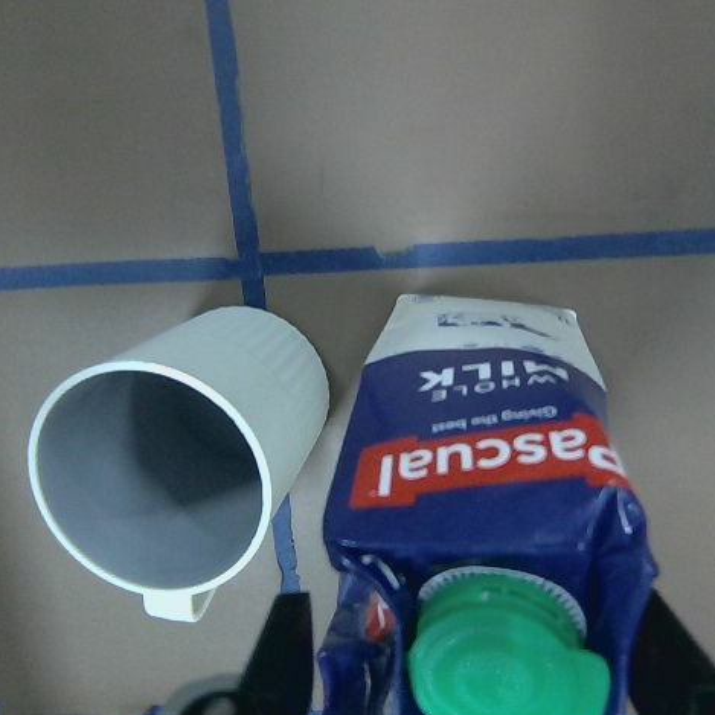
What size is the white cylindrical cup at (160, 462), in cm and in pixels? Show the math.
Real span ~ 11.7 cm
Edge pixels: (85, 564), (270, 314)
Apparent span = sqrt((270 - 85)**2 + (564 - 314)**2) = 311 px
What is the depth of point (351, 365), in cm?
31.0
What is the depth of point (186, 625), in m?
0.360
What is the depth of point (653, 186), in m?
0.274
